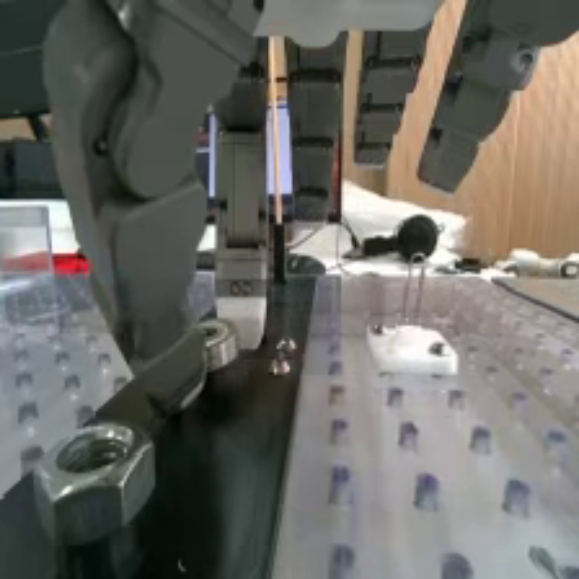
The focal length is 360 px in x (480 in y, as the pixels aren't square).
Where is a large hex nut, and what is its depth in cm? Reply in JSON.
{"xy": [94, 482], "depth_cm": 6.1}
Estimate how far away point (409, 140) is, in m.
2.38
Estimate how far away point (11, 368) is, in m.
0.18
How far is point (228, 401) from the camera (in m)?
0.13
